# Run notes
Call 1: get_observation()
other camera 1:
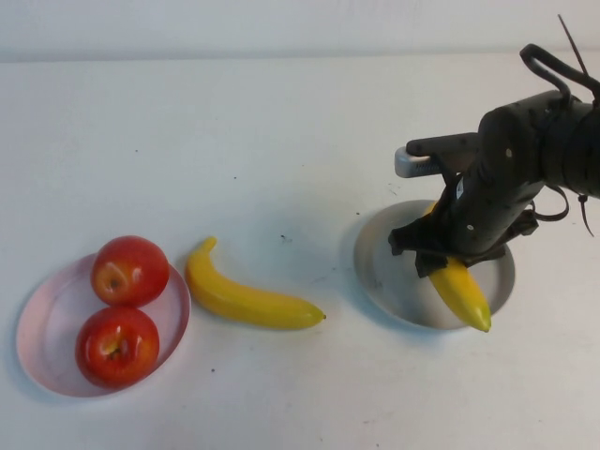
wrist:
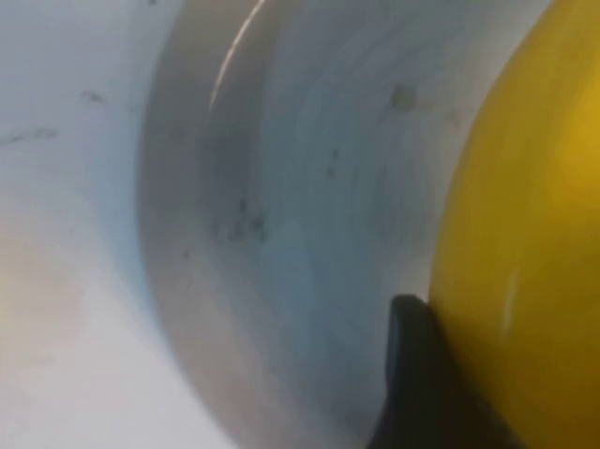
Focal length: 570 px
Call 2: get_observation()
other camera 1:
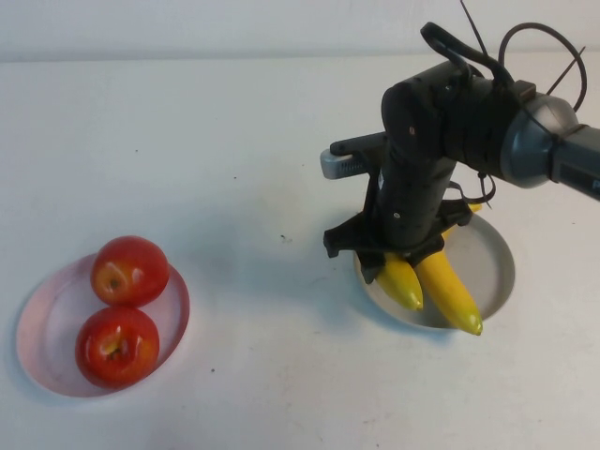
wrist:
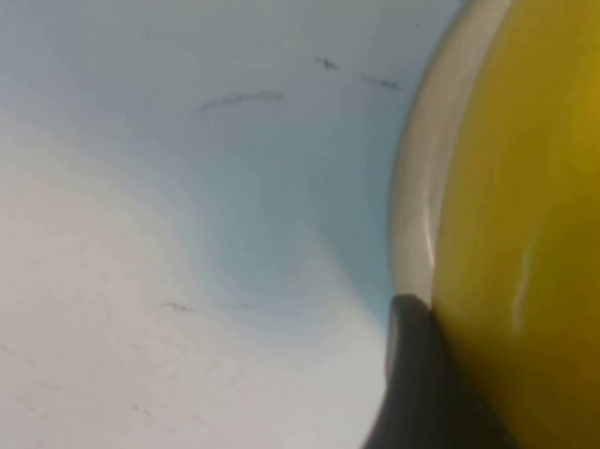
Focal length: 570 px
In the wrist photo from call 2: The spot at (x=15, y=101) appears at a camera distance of 17.1 centimetres.
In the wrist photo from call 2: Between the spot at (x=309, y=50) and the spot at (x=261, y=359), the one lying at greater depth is the spot at (x=261, y=359).
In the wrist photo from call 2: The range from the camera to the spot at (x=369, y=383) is 19.5 centimetres.
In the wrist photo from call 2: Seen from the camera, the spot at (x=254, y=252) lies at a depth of 18.2 centimetres.
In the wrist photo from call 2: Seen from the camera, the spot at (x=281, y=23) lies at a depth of 16.2 centimetres.
